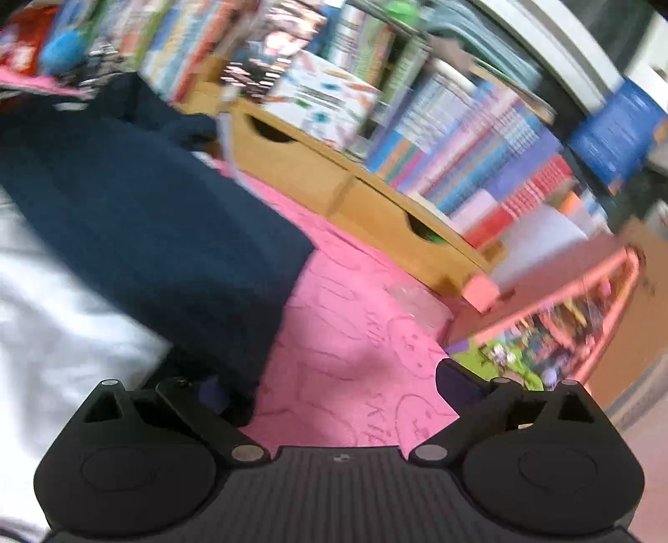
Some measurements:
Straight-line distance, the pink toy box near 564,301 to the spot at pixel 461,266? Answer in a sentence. The direct distance between the pink toy box near 564,301 and the spot at pixel 461,266 works out to 7.0 inches.
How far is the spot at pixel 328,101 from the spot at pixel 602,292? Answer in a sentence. Between the spot at pixel 328,101 and the spot at pixel 602,292, the distance is 14.7 inches.
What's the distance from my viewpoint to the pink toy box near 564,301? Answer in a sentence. From the lens, the pink toy box near 564,301 is about 10.3 inches away.
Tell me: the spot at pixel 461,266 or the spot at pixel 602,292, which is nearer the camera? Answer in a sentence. Of the two, the spot at pixel 461,266 and the spot at pixel 602,292, the one nearest the camera is the spot at pixel 602,292.
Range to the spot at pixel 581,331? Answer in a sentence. The depth at the spot at pixel 581,331 is 10.1 inches.
